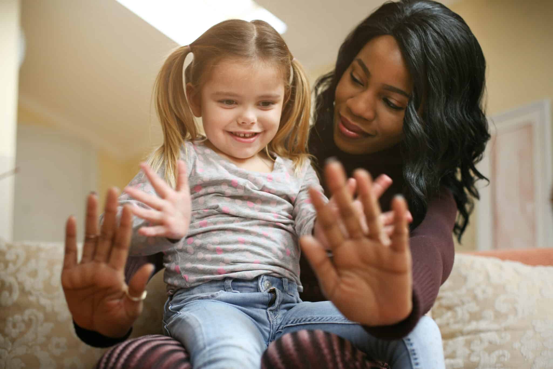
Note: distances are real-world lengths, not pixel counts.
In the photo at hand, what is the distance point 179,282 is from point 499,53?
1250 mm

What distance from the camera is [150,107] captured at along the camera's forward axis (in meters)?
0.56

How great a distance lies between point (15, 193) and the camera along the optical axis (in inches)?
132

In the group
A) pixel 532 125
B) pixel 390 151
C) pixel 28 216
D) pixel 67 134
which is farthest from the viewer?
pixel 28 216

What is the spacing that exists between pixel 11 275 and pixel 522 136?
83.5 inches

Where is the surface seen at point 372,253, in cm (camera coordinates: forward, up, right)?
(42, -6, 9)

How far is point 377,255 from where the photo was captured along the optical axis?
421 mm

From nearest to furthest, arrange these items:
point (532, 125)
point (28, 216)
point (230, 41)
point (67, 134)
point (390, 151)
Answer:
1. point (230, 41)
2. point (390, 151)
3. point (67, 134)
4. point (532, 125)
5. point (28, 216)

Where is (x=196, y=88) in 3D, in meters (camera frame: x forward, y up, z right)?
(0.58, 0.12, -0.10)

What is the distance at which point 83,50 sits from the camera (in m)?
0.76

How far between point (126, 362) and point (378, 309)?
27 cm

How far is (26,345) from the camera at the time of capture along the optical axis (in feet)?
2.92

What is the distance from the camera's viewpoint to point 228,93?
0.56 meters

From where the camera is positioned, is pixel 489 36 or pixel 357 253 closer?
pixel 357 253

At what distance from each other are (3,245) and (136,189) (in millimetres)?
670

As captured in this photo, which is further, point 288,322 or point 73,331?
point 73,331

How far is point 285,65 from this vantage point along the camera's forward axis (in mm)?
601

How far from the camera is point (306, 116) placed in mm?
647

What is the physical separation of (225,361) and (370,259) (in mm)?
184

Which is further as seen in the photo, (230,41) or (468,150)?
(468,150)

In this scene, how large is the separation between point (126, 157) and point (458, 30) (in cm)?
53

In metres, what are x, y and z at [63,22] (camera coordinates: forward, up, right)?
(0.75, 0.26, -0.34)

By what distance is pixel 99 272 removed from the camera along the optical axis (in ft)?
1.49
